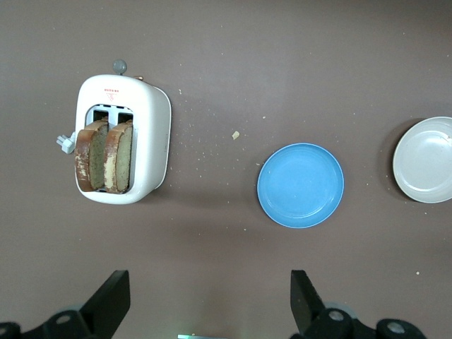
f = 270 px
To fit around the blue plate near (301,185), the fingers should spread 8 inches.
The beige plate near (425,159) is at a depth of 25 inches.
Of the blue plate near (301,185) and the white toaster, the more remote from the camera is the blue plate.
